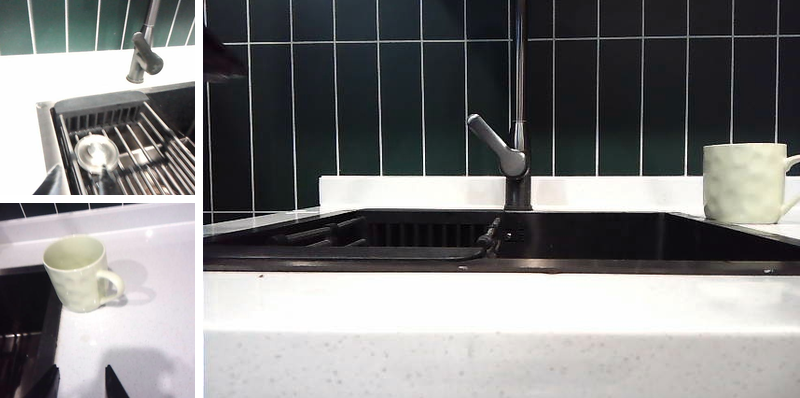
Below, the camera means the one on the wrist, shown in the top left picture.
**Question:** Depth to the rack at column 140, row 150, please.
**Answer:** Around 398 mm

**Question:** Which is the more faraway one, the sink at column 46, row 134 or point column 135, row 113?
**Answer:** Point column 135, row 113

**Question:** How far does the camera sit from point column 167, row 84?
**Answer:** Around 493 mm

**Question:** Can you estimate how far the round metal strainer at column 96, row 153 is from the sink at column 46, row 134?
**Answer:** Around 103 mm

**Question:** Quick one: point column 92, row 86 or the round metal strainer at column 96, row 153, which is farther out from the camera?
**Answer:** Point column 92, row 86

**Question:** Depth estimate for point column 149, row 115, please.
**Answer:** Around 411 mm

